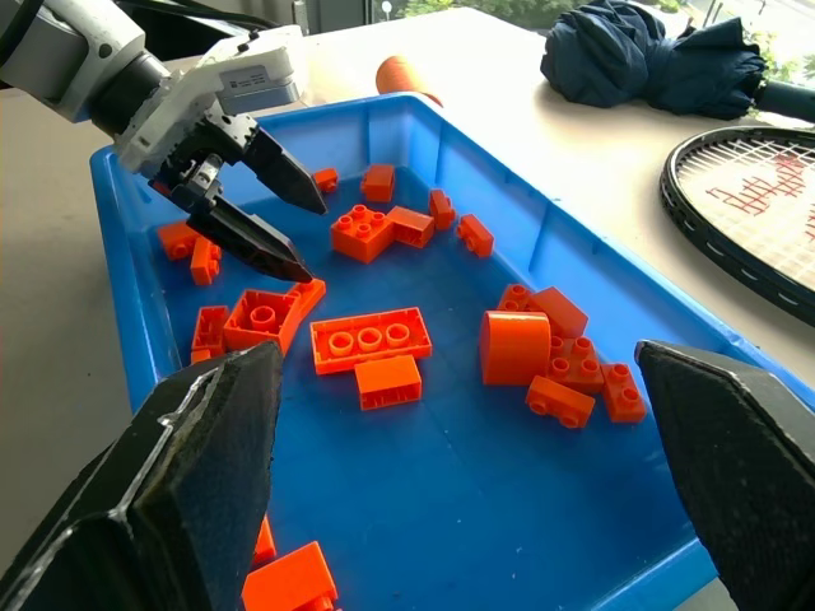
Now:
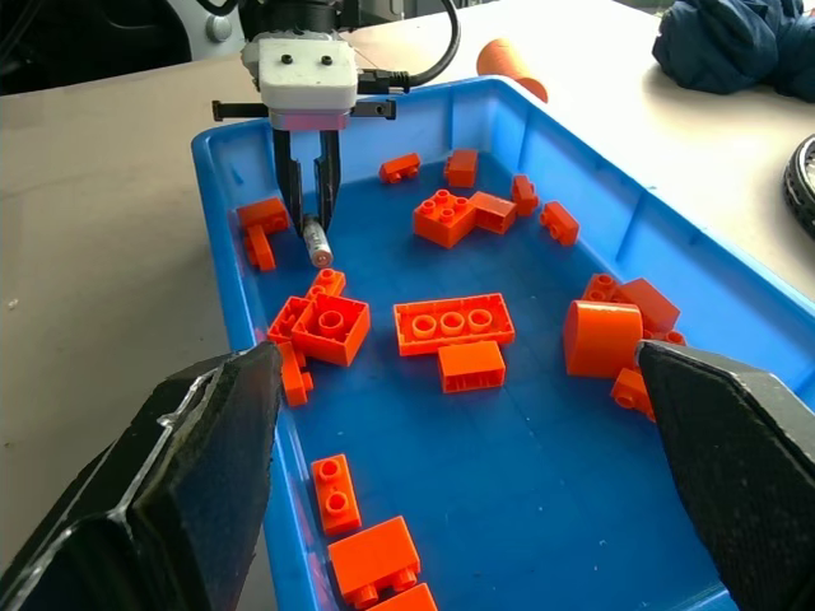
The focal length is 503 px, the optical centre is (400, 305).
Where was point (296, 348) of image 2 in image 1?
hidden
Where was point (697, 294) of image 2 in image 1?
[601, 300]
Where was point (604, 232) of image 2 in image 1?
[516, 243]
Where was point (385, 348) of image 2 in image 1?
[301, 367]
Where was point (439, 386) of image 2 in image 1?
[357, 403]
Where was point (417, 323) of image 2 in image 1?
[333, 341]
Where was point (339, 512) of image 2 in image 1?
hidden
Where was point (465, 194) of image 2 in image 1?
[382, 209]
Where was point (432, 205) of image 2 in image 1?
[349, 221]
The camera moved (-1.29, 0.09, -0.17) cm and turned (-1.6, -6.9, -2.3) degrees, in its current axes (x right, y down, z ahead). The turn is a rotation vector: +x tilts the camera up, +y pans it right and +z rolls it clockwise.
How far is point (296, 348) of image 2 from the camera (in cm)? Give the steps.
Match in image 1: hidden, so can't triangulate
Depth: about 25.7 cm
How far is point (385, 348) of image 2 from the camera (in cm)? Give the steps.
Match in image 1: (301, 367)
Lens distortion: small
With the camera's turn undone = (301, 367) rotated by (1.6, 6.9, 2.3) degrees = (361, 349)
Shift in x = 361 - 385 = -24 px
Pixels from centre = 361 - 400 = -39 px
Depth = (focal length * move right - pixels from centre * move ahead) / shift = (503 * (-1.29) - (-39) * (-0.17)) / (-24) = (-648.87 - 6.63) / (-24) = -655.5 / (-24) = 27.3 cm
